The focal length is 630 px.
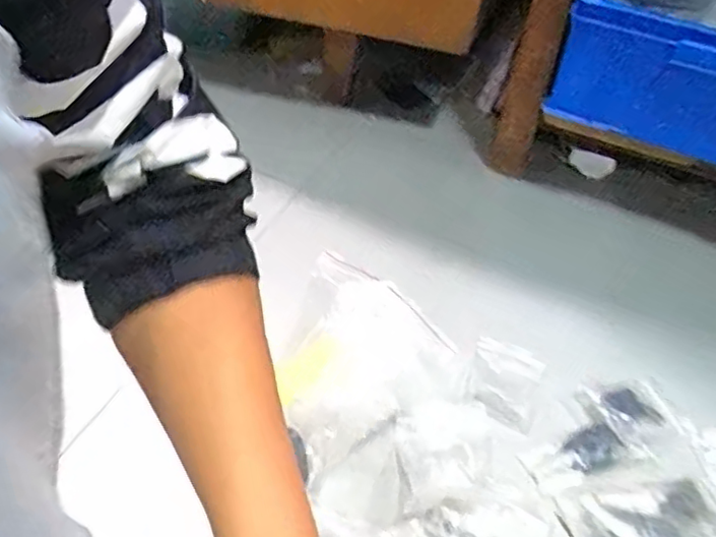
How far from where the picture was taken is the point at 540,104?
78.0 centimetres

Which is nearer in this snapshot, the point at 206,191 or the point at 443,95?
the point at 206,191

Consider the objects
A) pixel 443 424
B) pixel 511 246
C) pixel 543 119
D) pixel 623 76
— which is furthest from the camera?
pixel 511 246

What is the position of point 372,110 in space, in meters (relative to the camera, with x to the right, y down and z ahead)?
(0.022, -0.250, 0.988)

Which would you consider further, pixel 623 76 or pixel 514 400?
pixel 623 76

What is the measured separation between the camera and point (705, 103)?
69.8 centimetres

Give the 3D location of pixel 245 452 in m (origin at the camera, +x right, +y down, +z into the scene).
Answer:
(-0.043, 0.069, 0.247)

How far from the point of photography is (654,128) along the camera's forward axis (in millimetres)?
741

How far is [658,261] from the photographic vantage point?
32.83 inches

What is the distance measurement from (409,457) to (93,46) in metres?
0.419

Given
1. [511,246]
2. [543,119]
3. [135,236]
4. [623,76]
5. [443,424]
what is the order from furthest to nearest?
[511,246], [543,119], [623,76], [443,424], [135,236]

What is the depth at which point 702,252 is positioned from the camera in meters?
0.813

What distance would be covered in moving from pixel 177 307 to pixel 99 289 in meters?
0.034

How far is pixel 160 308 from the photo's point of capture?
24.7 cm

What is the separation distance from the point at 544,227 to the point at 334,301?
0.470m

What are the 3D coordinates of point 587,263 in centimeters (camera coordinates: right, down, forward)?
(31.1, -0.7, 85.7)

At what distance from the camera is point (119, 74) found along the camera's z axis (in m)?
0.214

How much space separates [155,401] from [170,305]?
44 mm

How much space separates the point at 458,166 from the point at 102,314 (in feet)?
2.322

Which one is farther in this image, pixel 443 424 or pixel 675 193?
pixel 675 193

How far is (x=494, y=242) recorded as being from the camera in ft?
3.028

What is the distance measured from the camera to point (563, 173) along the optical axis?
900 millimetres

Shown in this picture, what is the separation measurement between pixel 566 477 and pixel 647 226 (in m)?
0.424
